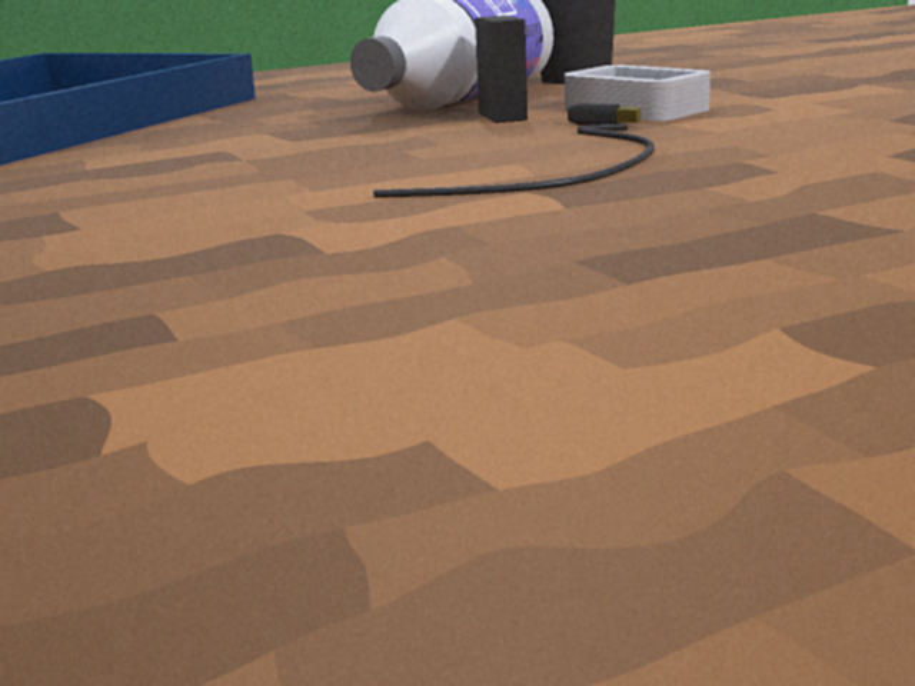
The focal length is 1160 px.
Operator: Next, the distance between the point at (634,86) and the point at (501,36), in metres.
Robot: 0.079
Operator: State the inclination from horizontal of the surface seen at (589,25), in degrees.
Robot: 87
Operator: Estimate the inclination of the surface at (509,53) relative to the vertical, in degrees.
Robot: 0
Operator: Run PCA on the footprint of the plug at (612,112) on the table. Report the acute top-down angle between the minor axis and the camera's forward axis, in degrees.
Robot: 26
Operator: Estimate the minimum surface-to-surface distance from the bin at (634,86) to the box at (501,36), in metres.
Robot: 0.030
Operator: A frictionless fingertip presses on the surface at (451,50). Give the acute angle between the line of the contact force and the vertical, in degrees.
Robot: 84
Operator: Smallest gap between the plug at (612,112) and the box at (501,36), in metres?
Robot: 0.028
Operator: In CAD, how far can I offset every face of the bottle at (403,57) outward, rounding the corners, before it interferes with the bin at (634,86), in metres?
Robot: 0.053
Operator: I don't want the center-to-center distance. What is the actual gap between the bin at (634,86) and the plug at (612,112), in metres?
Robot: 0.015
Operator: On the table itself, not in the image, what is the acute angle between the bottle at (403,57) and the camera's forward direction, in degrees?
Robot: 31
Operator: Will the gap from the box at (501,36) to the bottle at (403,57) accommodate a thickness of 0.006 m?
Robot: yes
